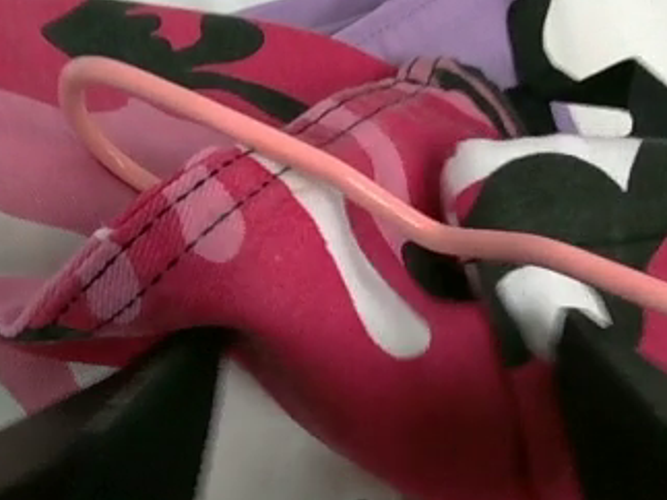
the surface at [548, 160] or the surface at [302, 63] nearer camera = surface at [548, 160]
distance the surface at [302, 63] to the surface at [502, 25] (metres) = 0.075
sensor-to-surface at [122, 172] distance (metres) = 0.166
range the surface at [122, 172] to the surface at [215, 178] (metres) = 0.045
range offset the surface at [502, 25] behind the surface at [1, 236] (metres) = 0.087
farther one between the surface at [395, 65] and the surface at [215, 178] = surface at [395, 65]
